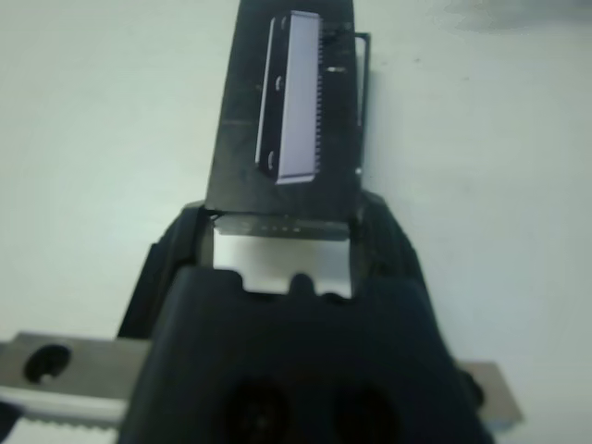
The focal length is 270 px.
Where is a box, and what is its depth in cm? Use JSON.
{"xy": [287, 180], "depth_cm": 9.3}
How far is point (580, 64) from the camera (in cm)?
15.7
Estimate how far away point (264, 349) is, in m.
0.045
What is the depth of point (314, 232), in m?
0.097
